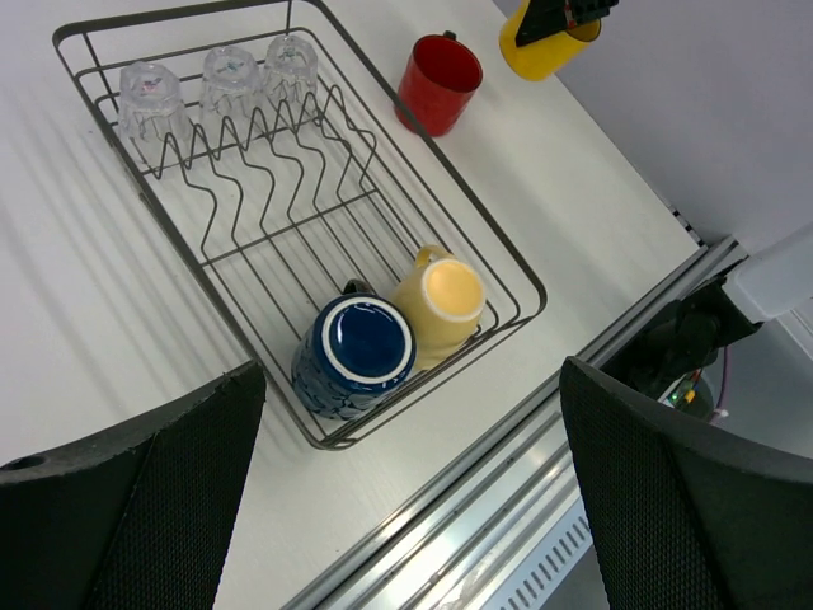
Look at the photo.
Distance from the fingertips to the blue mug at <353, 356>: 22.1 cm.
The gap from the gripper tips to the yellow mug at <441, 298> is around 24.6 cm.
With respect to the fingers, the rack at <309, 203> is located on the left.
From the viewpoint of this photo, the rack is 53.2 cm away.
